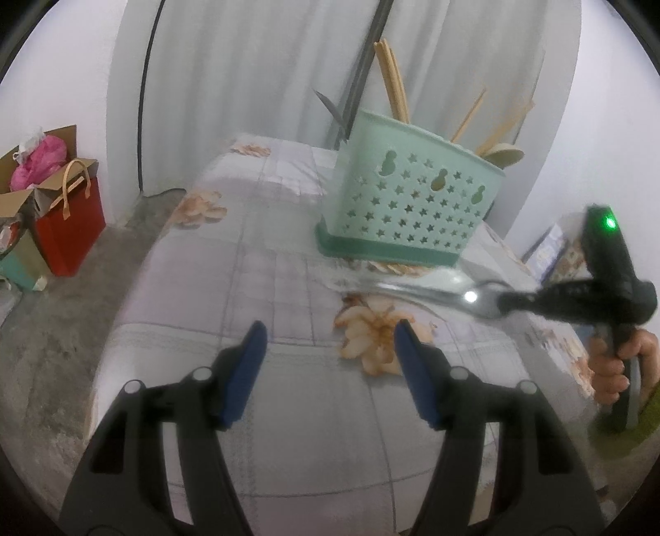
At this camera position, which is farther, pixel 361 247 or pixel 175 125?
pixel 175 125

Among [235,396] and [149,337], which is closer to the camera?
[235,396]

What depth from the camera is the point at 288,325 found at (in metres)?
0.174

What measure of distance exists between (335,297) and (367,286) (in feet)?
0.124

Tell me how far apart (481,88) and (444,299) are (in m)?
1.498

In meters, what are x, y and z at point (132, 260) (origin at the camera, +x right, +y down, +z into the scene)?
(-0.746, -0.007, 0.734)

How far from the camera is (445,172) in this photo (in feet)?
0.695

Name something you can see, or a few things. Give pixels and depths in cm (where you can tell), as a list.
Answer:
- mint-green utensil caddy (408, 206): 23.4 cm
- red gift bag (70, 223)
- table (215, 289): 17.8 cm

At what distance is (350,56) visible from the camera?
826 mm

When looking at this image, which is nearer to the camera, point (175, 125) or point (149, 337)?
point (149, 337)

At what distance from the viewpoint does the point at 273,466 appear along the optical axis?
0.095 metres

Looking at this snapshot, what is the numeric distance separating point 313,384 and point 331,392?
0.040 feet

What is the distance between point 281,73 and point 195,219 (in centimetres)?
97.0

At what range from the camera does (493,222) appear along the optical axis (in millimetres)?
1338

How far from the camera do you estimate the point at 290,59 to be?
805 mm

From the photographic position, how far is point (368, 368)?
0.534 feet

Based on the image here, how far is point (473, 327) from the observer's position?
225mm

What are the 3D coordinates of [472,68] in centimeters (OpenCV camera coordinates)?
(78.8, -108.5, 93.9)
